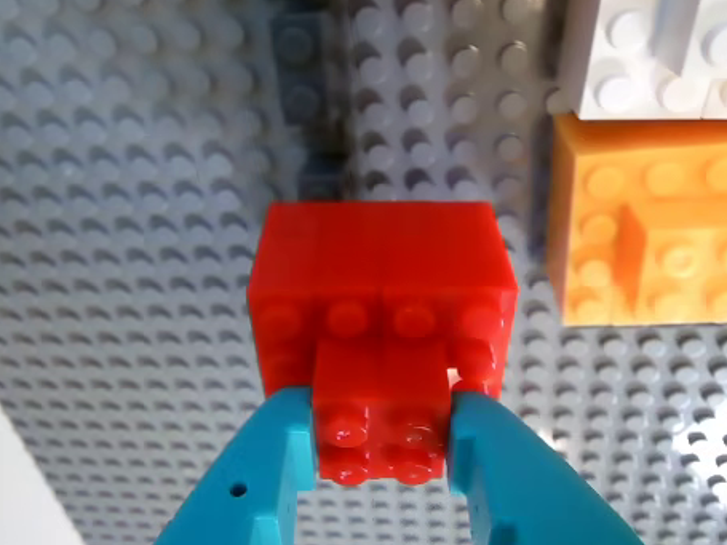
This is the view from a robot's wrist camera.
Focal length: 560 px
I want the depth gap: how far behind the surface at (433, 173) is the surface at (80, 438)? Use cm. A rough figure will do. 5 centimeters.
camera to the surface at (171, 453) distance pls
Use cm. A rough figure will do. 15 centimeters.
So which is further, the surface at (109, 358) or the surface at (424, 3)? The surface at (109, 358).
At what distance from the camera does the surface at (601, 293) appear? Use cm. A rough figure will do. 9 centimeters.
